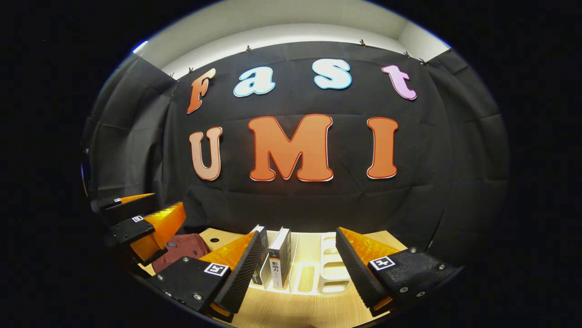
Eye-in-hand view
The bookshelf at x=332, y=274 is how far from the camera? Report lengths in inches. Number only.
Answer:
12
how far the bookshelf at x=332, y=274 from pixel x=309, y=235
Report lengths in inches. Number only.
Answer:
7
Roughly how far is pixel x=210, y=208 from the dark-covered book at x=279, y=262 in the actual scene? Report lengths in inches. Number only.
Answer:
25
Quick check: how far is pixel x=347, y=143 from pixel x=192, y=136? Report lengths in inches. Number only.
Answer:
33
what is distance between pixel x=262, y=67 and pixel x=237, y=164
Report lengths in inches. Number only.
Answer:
26
